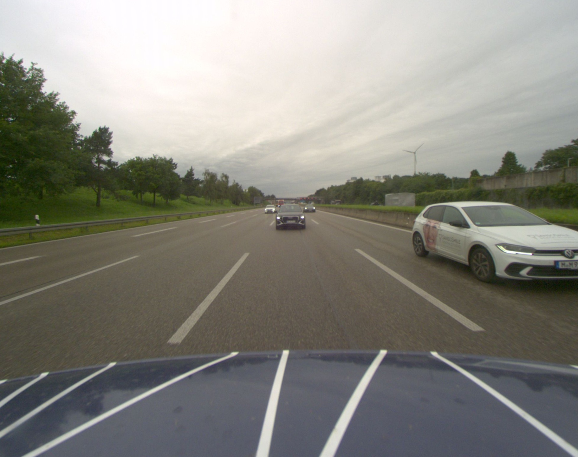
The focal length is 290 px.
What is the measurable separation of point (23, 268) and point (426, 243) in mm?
11413

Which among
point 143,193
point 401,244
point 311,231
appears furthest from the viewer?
point 143,193

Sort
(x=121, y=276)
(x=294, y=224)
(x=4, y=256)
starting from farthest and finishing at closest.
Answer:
1. (x=294, y=224)
2. (x=4, y=256)
3. (x=121, y=276)

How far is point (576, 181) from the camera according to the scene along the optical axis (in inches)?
1426

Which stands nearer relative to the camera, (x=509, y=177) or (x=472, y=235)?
(x=472, y=235)

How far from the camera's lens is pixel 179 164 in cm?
6153

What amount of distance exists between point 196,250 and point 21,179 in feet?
67.2

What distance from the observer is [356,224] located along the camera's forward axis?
65.8 ft

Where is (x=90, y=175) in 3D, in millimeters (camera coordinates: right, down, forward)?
(-23333, -6233, 33267)

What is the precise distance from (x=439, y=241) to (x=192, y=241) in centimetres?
1060

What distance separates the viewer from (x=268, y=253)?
9900mm

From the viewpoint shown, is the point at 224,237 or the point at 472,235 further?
the point at 224,237

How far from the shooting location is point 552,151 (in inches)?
2162

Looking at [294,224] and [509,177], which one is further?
[509,177]

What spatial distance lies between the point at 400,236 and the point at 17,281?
406 inches

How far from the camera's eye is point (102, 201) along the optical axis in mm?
41432

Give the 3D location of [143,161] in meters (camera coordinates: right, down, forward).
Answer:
(-25.57, -11.79, 49.76)

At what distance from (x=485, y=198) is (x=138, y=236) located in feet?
187

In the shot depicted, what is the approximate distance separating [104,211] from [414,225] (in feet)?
130

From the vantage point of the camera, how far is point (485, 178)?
52.7 m

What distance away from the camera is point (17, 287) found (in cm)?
653

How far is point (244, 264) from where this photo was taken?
817cm

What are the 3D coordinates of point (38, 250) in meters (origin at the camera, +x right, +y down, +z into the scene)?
(-10.61, 0.90, 12.23)
